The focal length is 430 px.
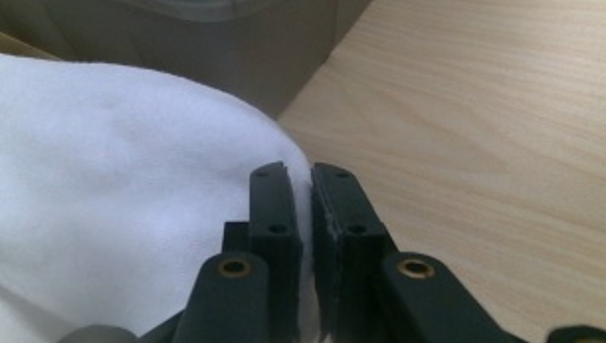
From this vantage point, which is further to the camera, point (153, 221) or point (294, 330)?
point (153, 221)

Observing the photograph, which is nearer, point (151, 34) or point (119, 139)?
point (119, 139)

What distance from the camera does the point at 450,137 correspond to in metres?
0.20

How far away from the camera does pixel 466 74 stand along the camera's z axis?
217 millimetres

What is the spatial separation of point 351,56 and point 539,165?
0.10 m

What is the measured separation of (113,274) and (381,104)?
147 millimetres

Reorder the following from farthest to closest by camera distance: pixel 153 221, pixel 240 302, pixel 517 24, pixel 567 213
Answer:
pixel 517 24
pixel 567 213
pixel 153 221
pixel 240 302

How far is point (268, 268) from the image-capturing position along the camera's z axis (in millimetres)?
74

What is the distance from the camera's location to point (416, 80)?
21.6cm

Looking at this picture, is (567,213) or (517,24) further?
(517,24)

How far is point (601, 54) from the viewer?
221mm

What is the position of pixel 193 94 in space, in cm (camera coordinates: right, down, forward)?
(-3.1, -2.2, 11.8)

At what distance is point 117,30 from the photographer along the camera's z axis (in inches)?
6.91

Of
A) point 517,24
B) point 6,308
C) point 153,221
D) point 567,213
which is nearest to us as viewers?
point 153,221

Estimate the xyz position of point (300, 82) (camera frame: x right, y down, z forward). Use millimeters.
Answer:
(-2, -43, 209)

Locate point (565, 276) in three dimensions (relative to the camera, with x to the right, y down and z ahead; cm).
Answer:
(9.1, 3.7, 15.9)

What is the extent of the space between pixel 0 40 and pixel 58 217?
21.3 cm

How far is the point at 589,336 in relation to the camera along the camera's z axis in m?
0.06

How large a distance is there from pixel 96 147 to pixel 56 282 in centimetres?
3.8

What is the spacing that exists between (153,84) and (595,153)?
177 millimetres

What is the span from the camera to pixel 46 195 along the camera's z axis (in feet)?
0.37

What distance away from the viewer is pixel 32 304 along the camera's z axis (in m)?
0.13

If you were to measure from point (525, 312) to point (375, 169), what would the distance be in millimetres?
74
